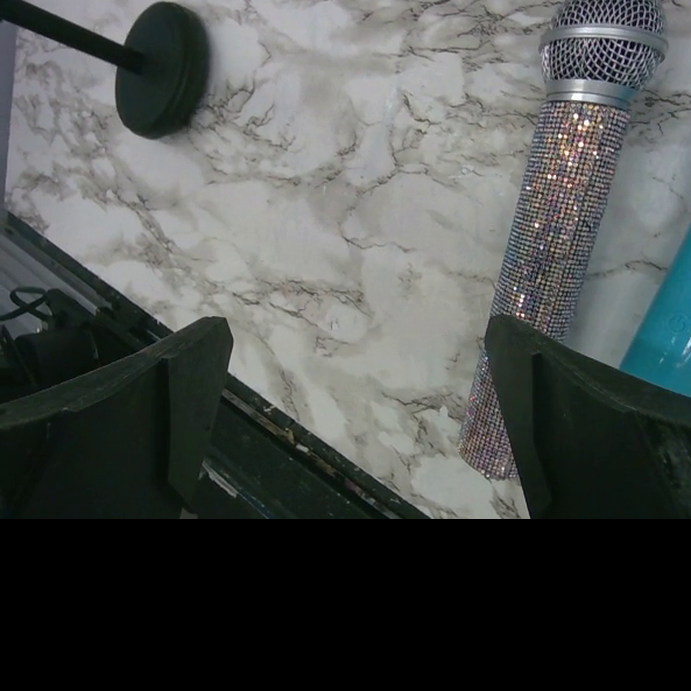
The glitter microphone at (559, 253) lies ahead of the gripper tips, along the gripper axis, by 53 millimeters.
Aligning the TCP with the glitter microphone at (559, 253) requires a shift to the right.
